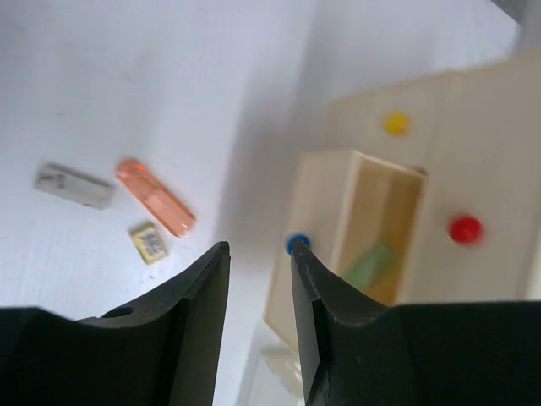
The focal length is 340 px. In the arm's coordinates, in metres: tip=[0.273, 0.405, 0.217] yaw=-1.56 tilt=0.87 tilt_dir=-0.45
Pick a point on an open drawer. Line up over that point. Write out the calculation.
Open drawer: at (317, 204)
Going straight down, the gripper lands at: (176, 205)
Error right in the image ≈ 0.080 m
Error up in the image ≈ 0.007 m
Image right, in the arm's axes = (cos(yaw), sin(yaw)) = (cos(-1.56), sin(-1.56)) = (0.011, -1.000)
Image up, in the arm's axes = (-sin(yaw), cos(yaw)) = (1.000, 0.011)
Move = error right * image right + error up * image up = 0.080 * (0.011, -1.000) + 0.007 * (1.000, 0.011) = (0.008, -0.080) m
New position = tip + move = (0.273, 0.405) + (0.008, -0.080) = (0.281, 0.325) m
Length of the move = sqrt(0.008^2 + (-0.080)^2) = 0.080 m
Lined up to begin with (within 0.02 m)? 0.080 >= 0.02, so no
